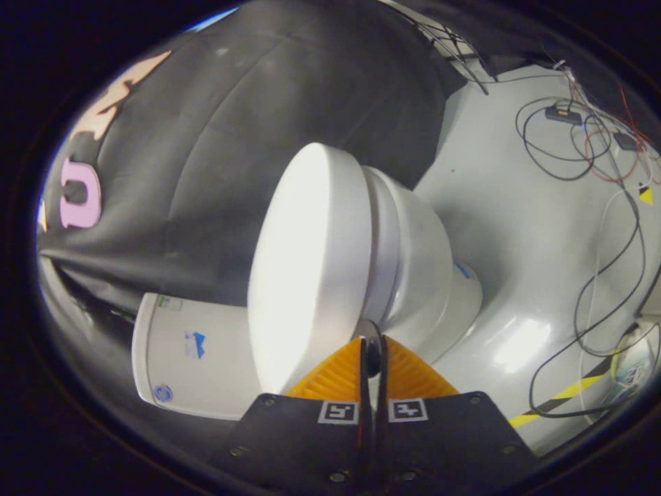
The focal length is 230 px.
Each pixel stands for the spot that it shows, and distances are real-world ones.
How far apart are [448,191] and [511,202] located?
0.738 feet

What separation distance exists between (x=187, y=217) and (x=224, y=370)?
1.634 ft

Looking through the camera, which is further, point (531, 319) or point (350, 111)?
point (350, 111)

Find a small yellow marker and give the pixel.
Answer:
(646, 197)

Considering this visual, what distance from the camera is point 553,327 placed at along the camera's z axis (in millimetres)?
249

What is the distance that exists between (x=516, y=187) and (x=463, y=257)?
0.275 metres

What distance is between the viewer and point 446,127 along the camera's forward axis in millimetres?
699

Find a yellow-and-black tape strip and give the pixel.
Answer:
[564, 396]

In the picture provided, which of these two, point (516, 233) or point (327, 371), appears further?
point (516, 233)

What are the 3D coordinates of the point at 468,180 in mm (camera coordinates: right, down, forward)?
(413, -250, 573)

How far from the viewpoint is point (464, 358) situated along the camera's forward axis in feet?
1.327

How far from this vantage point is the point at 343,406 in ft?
0.216

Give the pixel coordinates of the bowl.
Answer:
(426, 275)

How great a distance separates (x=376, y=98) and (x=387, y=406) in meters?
0.736

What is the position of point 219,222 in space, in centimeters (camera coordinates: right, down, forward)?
(-34.8, -9.3, 64.2)

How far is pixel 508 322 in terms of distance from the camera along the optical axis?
0.355 m

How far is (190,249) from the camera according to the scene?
2.164ft

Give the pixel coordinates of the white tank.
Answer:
(192, 355)

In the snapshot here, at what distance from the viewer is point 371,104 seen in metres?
0.525

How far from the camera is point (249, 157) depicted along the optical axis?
0.549 meters

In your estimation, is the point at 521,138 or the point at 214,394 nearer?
the point at 214,394

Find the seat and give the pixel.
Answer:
(385, 241)
